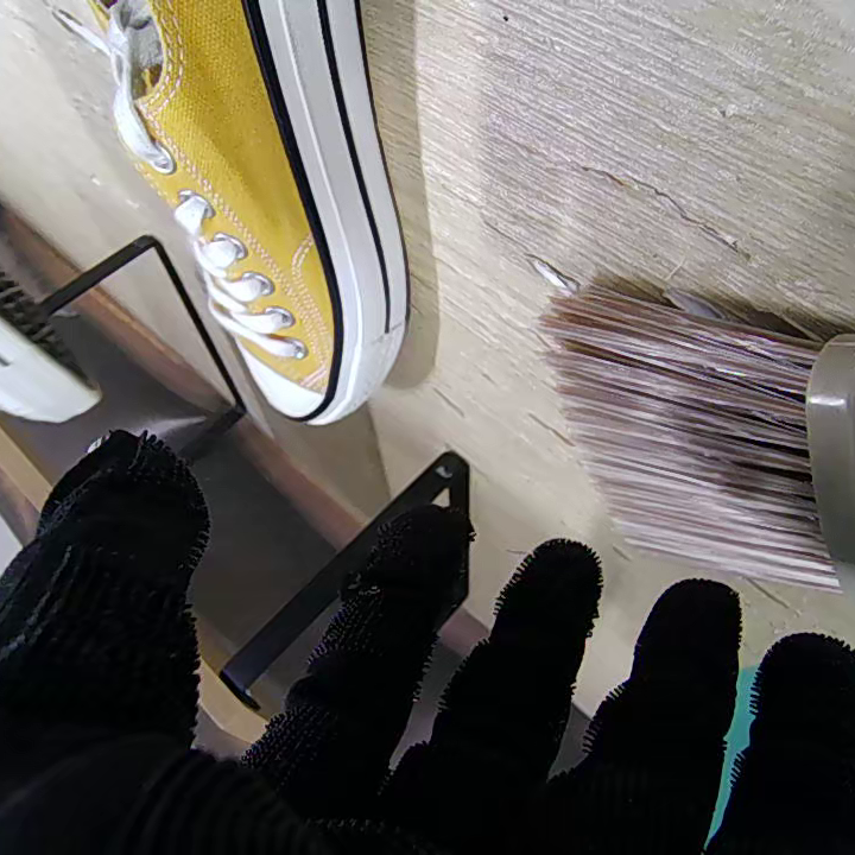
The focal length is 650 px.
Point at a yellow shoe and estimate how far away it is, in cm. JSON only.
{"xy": [240, 108], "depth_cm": 16.9}
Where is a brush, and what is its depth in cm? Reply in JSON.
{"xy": [741, 423], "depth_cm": 15.0}
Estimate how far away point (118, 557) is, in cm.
7.3
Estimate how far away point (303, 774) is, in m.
0.095
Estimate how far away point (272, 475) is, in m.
0.587
